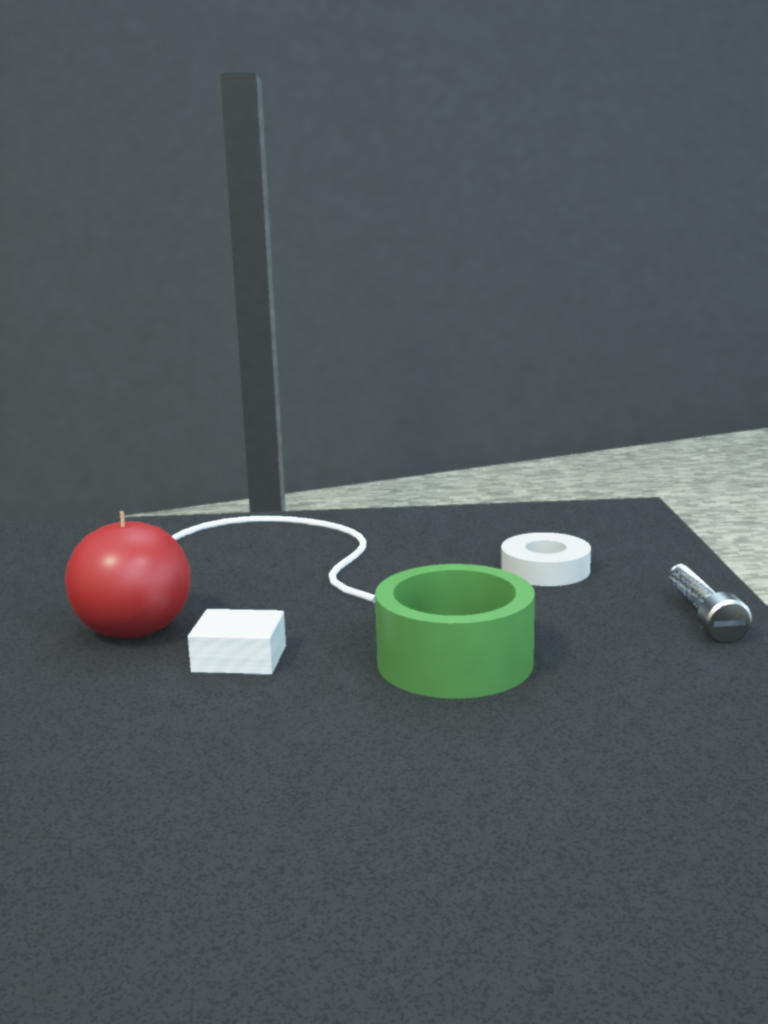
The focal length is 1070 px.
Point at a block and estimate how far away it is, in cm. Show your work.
Pixel: (237, 641)
Edge pixels: (188, 640), (285, 642)
Span in the image = √((285 - 188)² + (642 - 640)²) = 97 px
True span ≈ 6.3 cm
Depth = focal length · true span / span in the image = 1070 · 6.3 / 97 = 69.5 cm
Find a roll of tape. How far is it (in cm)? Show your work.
Pixel: (455, 641)
Edge pixels: (376, 631), (533, 631)
Span in the image = 533 - 376 = 157 px
True span ≈ 9.5 cm
Depth = focal length · true span / span in the image = 1070 · 9.5 / 157 = 64.7 cm
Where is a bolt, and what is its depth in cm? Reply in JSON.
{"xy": [713, 607], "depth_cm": 68.4}
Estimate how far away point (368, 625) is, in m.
0.736
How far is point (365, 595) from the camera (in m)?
0.778
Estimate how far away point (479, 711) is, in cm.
61.5
